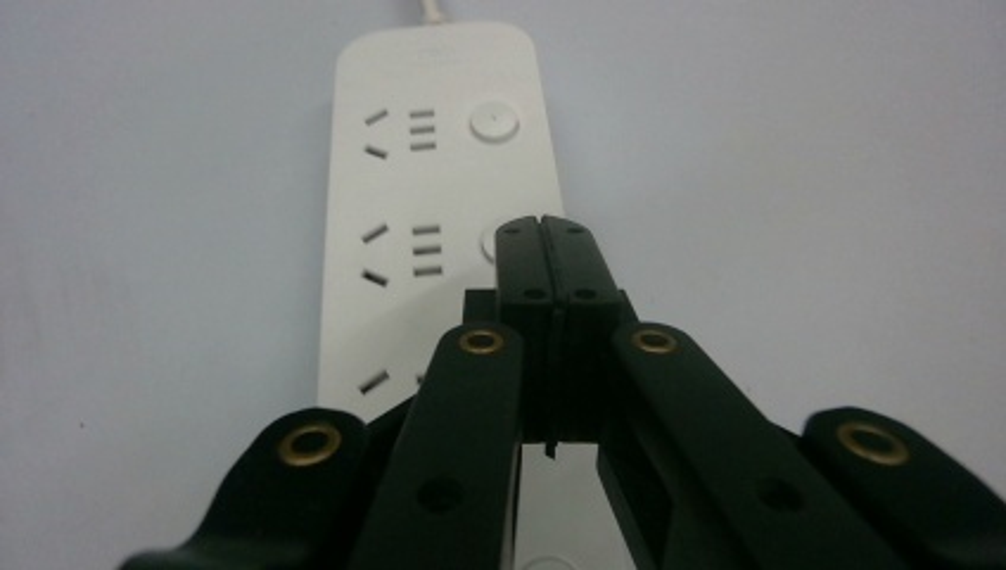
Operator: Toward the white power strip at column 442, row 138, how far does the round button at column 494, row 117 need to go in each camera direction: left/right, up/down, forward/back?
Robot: 16 millimetres to the left, 7 millimetres down and 1 millimetre back
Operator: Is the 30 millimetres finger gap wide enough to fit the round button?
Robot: yep
